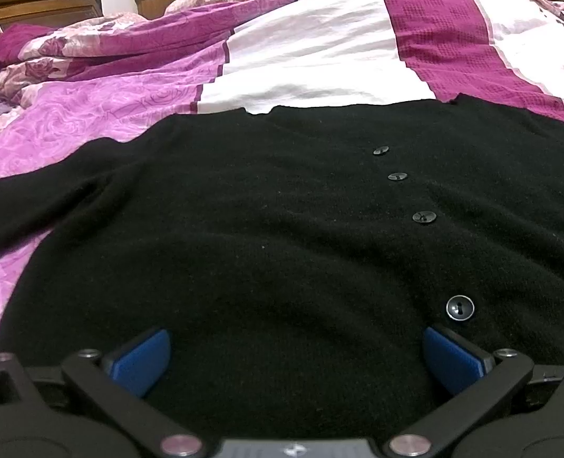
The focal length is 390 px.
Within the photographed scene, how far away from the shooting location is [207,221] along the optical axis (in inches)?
8.47

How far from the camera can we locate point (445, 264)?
0.547 feet

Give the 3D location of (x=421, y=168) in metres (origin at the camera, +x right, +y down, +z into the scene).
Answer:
(0.096, -0.042, 0.258)

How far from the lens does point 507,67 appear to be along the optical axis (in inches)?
20.92

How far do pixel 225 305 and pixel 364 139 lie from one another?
0.215 meters

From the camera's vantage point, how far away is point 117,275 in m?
0.179

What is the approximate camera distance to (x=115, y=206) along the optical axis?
24.0cm

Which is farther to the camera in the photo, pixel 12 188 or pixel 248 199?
pixel 12 188

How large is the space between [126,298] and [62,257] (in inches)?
2.30

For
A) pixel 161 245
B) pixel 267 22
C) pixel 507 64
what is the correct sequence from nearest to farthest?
pixel 161 245 < pixel 507 64 < pixel 267 22

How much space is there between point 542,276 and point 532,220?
0.183 ft

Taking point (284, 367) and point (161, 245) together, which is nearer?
point (284, 367)

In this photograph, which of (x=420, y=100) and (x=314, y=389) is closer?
(x=314, y=389)

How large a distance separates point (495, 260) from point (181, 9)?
1.011 m

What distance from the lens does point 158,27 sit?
2.333ft

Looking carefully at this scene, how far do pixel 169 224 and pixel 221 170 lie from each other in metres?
0.079

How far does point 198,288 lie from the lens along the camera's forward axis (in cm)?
16.8

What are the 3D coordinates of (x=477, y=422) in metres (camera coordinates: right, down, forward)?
(0.038, 0.038, 0.063)

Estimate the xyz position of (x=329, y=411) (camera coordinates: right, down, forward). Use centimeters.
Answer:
(1.5, 6.0, 11.9)

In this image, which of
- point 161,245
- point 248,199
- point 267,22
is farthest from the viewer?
point 267,22

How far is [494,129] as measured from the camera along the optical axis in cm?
32.5

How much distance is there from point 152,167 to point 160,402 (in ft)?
0.716

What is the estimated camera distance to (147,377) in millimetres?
118
